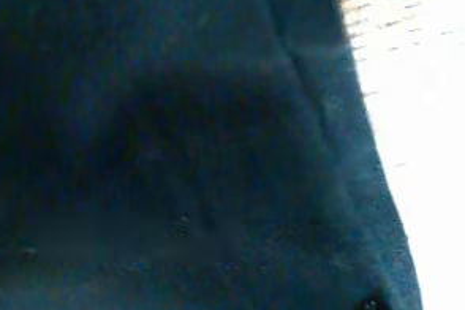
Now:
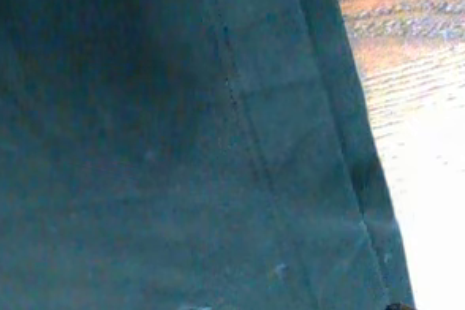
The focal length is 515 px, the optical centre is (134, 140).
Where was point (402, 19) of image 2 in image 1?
out of view
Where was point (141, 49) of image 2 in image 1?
out of view
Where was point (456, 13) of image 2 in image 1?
out of view
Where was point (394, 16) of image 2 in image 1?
out of view
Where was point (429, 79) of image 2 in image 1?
out of view
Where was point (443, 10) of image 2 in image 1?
out of view
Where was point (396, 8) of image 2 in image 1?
out of view
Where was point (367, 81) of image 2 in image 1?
out of view
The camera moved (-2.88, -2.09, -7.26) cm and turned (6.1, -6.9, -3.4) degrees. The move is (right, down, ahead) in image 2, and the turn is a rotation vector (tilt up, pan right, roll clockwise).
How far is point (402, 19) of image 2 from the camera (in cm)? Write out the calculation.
Same point in image 1: out of view, so can't triangulate
Estimated depth ≈ 13.2 cm
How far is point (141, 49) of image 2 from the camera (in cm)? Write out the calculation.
Same point in image 1: out of view, so can't triangulate
Estimated depth ≈ 14.7 cm
